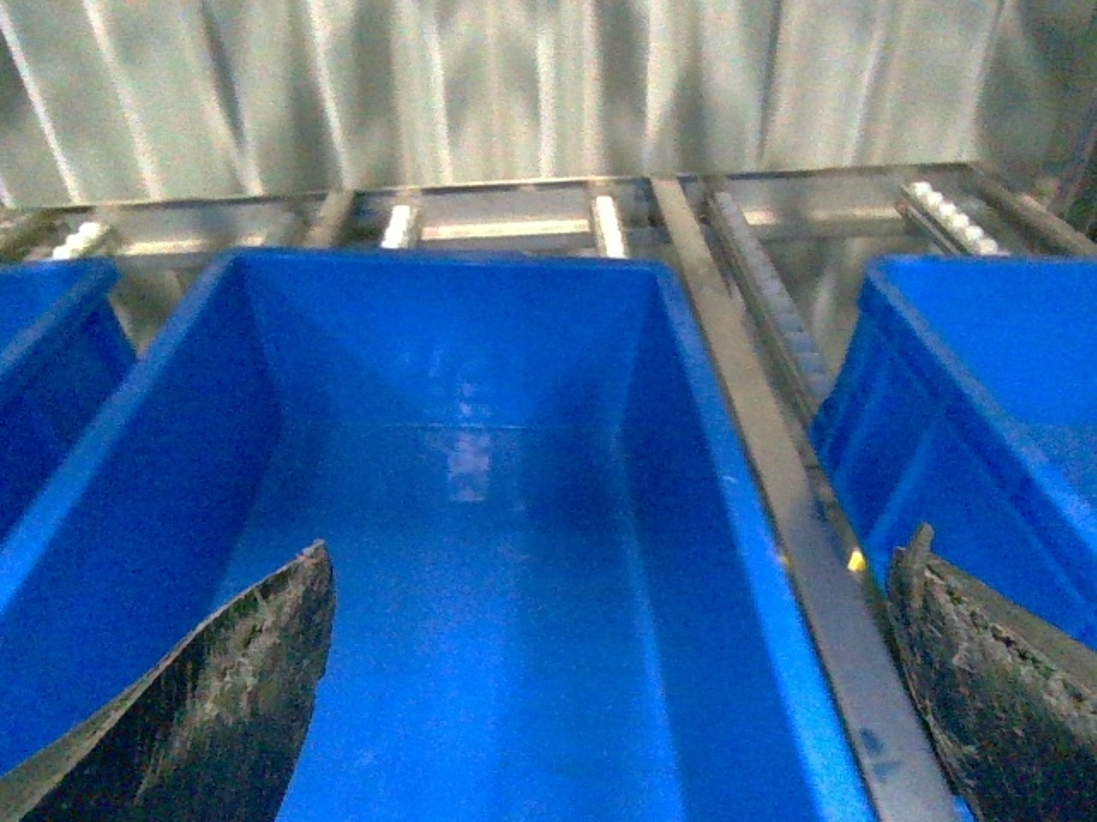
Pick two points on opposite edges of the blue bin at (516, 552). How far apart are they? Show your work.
Real span ≈ 36.2 cm
Edges: (12, 536), (772, 536)
Span in pixels = 772 − 12 = 760 px
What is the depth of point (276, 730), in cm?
8.6
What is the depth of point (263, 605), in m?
0.09
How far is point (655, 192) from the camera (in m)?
0.98
